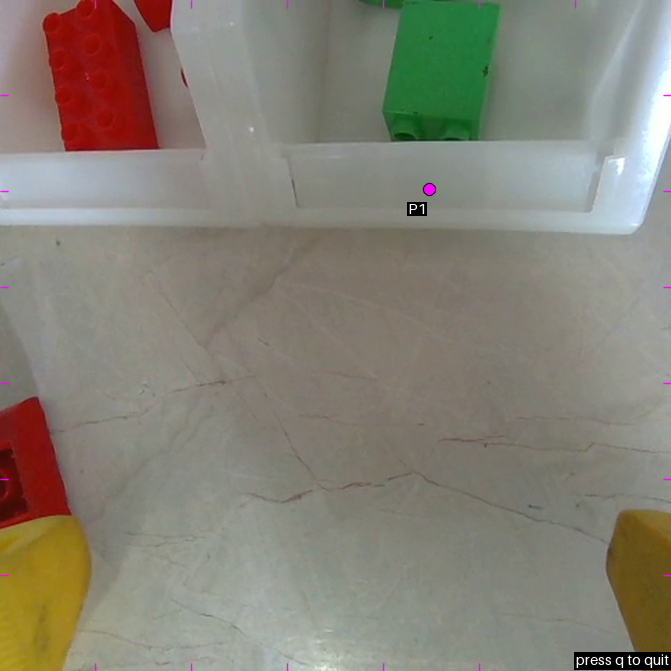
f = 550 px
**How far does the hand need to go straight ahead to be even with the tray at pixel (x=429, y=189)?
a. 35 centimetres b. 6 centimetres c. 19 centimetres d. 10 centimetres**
d

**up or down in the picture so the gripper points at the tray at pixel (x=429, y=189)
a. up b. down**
a

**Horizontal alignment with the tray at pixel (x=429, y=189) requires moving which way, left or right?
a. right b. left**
a

